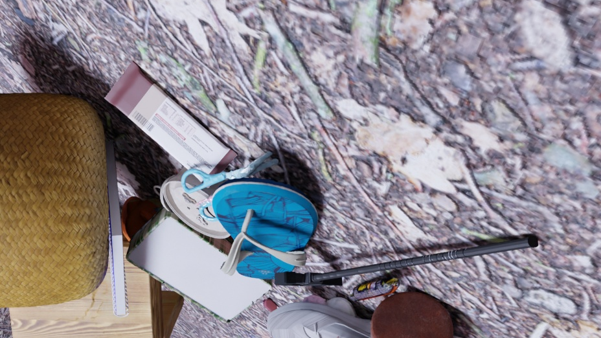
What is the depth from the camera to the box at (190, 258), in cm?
88.5
